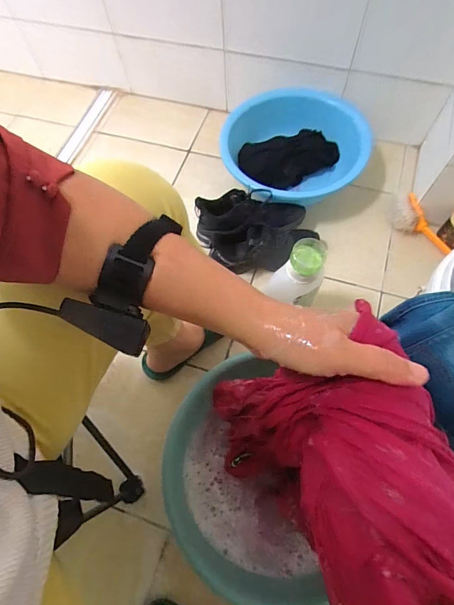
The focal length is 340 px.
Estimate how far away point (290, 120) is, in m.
0.847
